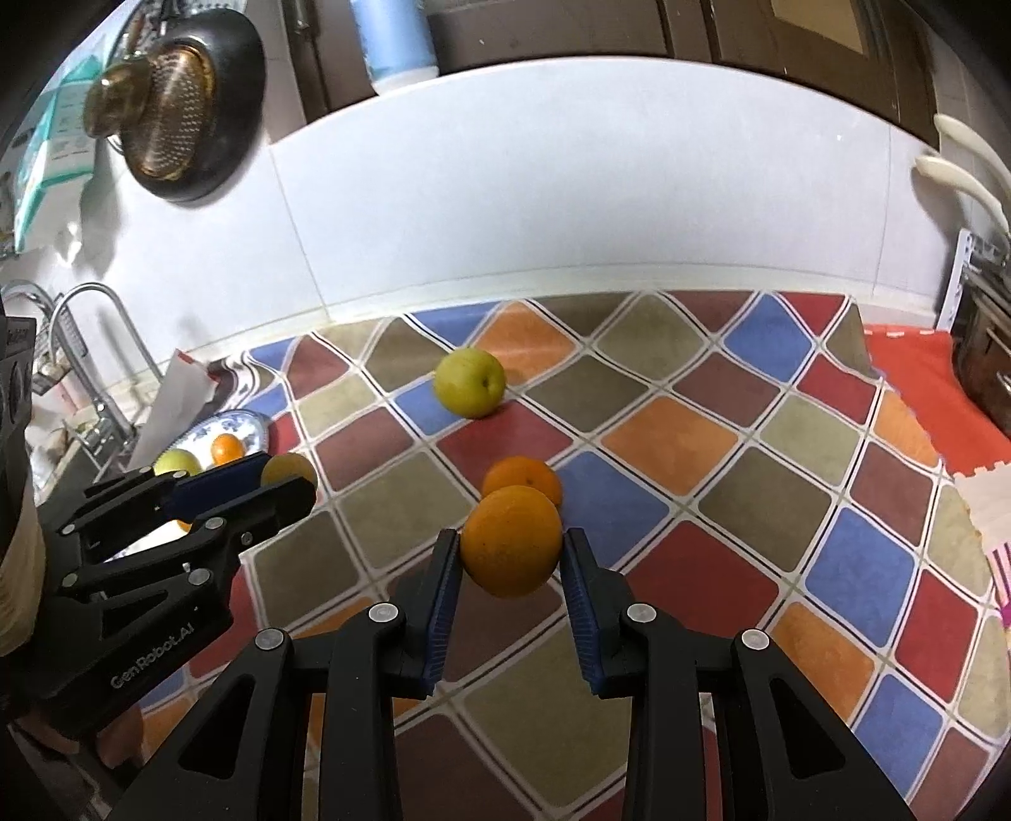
Edge to edge, the orange seen at (510,537) spans 2.9 centimeters.
From the image, the width of the green apple seen at (468,386) is estimated at 4.9 centimeters.
